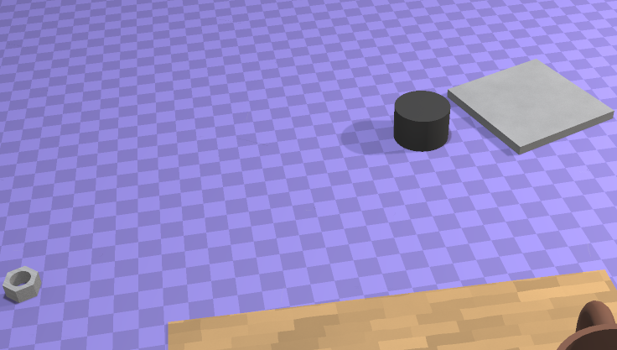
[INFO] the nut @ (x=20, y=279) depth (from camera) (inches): 20.4
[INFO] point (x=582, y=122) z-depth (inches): 24.4
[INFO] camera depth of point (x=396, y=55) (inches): 28.3
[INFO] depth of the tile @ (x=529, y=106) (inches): 25.1
